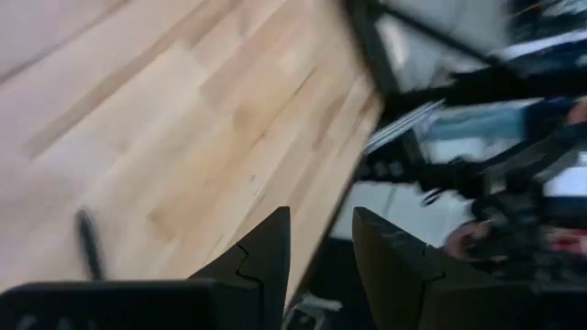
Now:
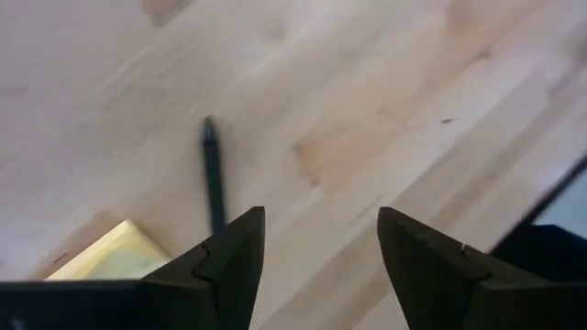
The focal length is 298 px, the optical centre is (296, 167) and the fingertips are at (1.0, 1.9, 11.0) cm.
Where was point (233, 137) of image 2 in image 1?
[103, 218]
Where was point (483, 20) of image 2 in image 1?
[256, 117]
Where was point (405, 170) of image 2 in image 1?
[234, 214]
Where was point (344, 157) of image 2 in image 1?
[187, 215]
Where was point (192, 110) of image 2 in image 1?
[68, 206]
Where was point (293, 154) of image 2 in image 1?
[148, 221]
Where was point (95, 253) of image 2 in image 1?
out of view
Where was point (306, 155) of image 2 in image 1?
[159, 220]
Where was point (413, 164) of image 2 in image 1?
[238, 209]
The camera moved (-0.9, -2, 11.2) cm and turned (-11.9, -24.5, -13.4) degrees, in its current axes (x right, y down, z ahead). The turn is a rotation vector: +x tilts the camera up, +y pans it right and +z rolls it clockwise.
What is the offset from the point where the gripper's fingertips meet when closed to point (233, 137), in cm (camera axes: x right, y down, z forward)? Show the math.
Match in image 1: (103, 218)
Lens distortion: small, but the parallax is too slight for a reliable depth
Estimated depth ≈ 15.8 cm
Right of the camera = (x - centre x) * depth / focal length = (233 - 296) * 15.8 / 298 = -3.3 cm
Down from the camera = (y - centre y) * depth / focal length = (137 - 167) * 15.8 / 298 = -1.6 cm
Offset = (right, down, depth) - fingertips = (-3.3, -1.6, 15.8) - (1.0, 1.9, 11.0) = (-4.3, -3.5, 4.8) cm
Between the fingers? no
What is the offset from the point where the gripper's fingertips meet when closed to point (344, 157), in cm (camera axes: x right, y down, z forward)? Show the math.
Match in image 1: (187, 215)
Lens distortion: small
Corrected for the turn = (187, 215) rotated by (11.9, 24.5, 13.4) degrees = (318, 141)
Disparity in x = 318 - 344 = -26 px
Pixels from centre = 318 - 296 = 22 px
Depth = (focal length * move right - pixels from centre * move ahead) / disparity = (298 * (-0.9) - 22 * 11.2) / (-26) = (-268.2 - 246.4) / (-26) = -514.6 / (-26) = 19.8 cm
Right of the camera = (x - centre x) * depth / focal length = (344 - 296) * 19.8 / 298 = 3.2 cm
Down from the camera = (y - centre y) * depth / focal length = (157 - 167) * 19.8 / 298 = -0.7 cm
Offset = (right, down, depth) - fingertips = (3.2, -0.7, 19.8) - (1.0, 1.9, 11.0) = (2.2, -2.6, 8.8) cm
Between the fingers? no
